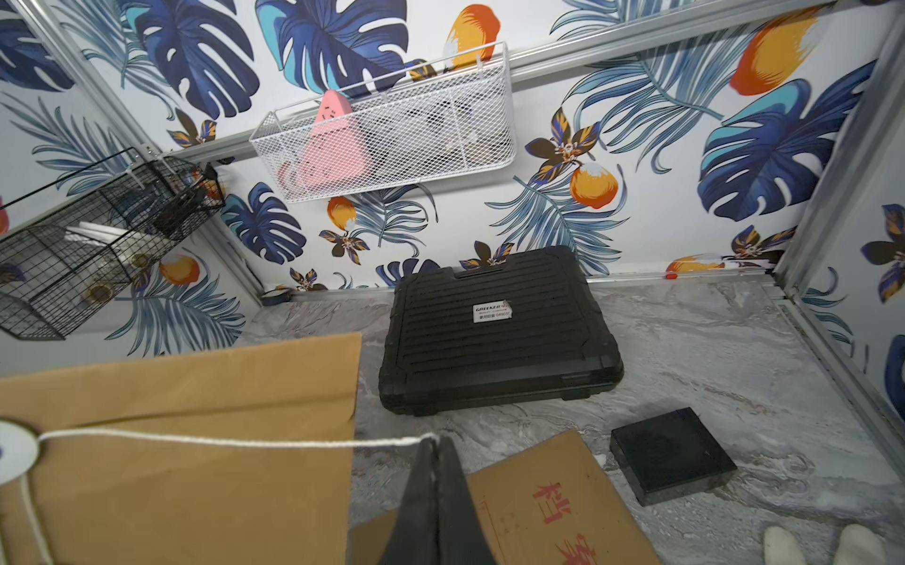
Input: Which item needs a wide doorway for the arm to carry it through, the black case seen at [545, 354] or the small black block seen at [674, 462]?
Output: the black case
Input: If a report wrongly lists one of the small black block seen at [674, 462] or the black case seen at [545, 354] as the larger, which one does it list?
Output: the small black block
